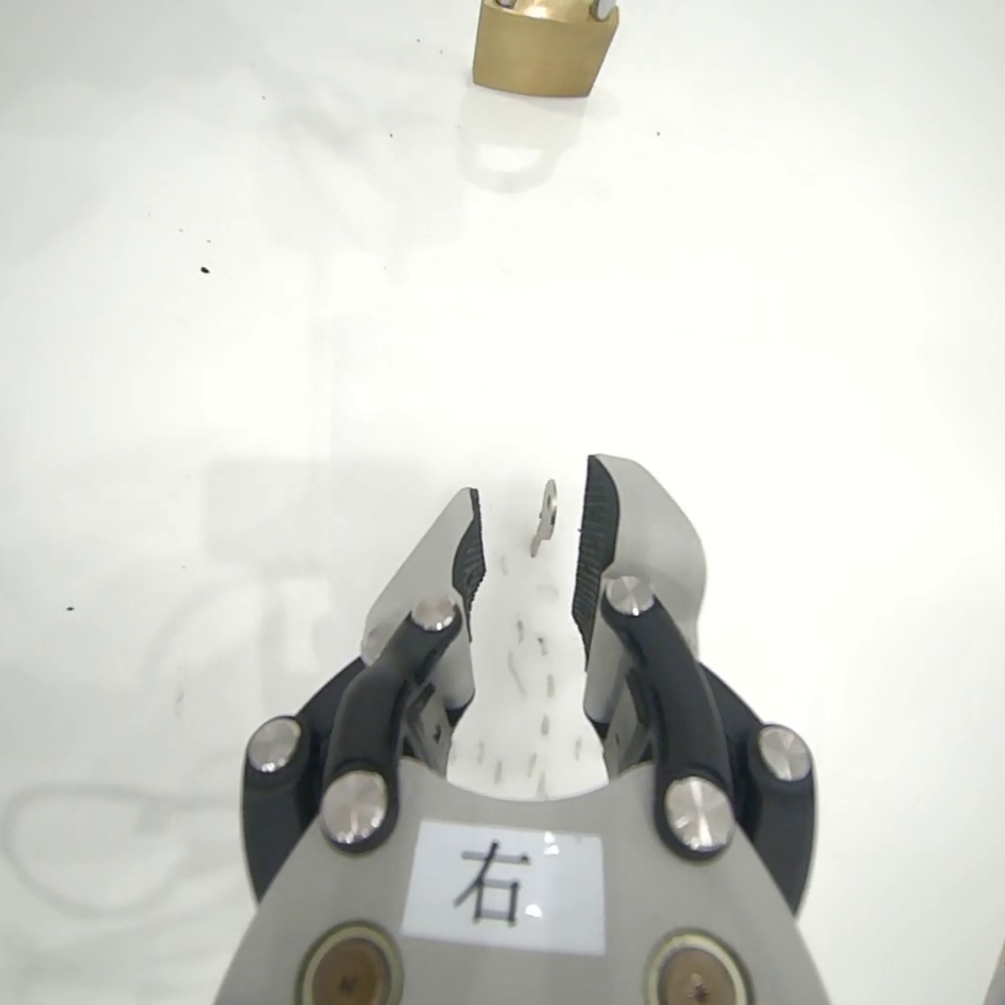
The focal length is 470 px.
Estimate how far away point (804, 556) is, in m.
0.190
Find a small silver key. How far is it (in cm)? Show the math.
Position in the image: (547, 518)
Opposite edges: (539, 548), (556, 483)
Size in pixels = sqrt((556 - 539)^2 + (548 - 483)^2) = 67 px
True size: about 2.4 cm
Depth = focal length * true size / size in pixels = 470 * 2.4 / 67 = 16.8 cm
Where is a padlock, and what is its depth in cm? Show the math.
Position in the image: (545, 44)
Opposite edges: (474, 49), (608, 49)
Size in pixels = 608 - 474 = 134 px
True size: about 4.6 cm
Depth = focal length * true size / size in pixels = 470 * 4.6 / 134 = 16.1 cm
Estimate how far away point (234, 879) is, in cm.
14.9
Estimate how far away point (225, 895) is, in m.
0.149
